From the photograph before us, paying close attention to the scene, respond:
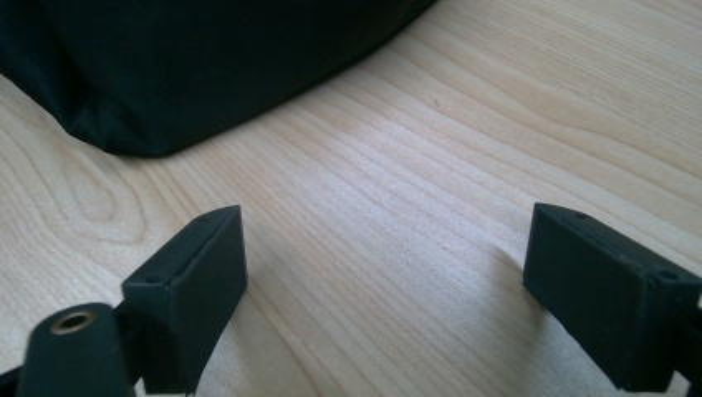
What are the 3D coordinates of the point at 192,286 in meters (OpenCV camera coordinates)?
(-0.029, 0.017, 0.067)

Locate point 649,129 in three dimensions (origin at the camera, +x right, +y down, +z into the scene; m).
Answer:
(0.120, -0.027, 0.143)

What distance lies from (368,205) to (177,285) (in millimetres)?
81

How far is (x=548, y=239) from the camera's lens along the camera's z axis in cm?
8.5

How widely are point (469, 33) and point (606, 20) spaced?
0.068 m

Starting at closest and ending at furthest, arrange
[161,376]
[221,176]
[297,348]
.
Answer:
[161,376], [297,348], [221,176]

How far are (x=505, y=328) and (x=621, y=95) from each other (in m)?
0.115

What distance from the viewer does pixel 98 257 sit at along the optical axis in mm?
129

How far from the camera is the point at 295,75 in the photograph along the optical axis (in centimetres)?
15.8

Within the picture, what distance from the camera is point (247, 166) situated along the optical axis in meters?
0.144

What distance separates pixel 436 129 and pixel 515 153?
0.105 ft

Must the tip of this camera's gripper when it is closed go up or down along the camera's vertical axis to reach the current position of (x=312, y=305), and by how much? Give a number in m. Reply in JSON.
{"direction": "down", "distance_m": 0.028}

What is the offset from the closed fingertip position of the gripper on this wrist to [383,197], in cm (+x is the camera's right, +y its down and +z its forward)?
(0.3, -0.7, 2.2)

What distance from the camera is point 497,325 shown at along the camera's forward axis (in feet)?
0.366

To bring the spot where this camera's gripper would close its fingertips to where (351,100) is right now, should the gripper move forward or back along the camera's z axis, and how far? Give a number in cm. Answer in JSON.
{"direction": "forward", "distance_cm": 4.5}

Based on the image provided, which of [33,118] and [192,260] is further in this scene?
[33,118]

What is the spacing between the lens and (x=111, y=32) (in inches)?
5.12

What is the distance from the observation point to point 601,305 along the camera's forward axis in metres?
0.069

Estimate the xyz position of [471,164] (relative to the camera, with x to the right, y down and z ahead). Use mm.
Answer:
(47, -13, 139)

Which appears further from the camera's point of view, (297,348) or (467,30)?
(467,30)

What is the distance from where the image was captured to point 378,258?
0.123 m

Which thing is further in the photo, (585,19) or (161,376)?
(585,19)

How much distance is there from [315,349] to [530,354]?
65mm

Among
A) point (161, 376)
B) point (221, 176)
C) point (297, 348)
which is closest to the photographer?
point (161, 376)

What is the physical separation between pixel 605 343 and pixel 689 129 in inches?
4.94

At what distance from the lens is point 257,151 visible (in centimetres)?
14.7

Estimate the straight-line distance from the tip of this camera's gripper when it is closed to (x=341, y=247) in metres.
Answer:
0.021
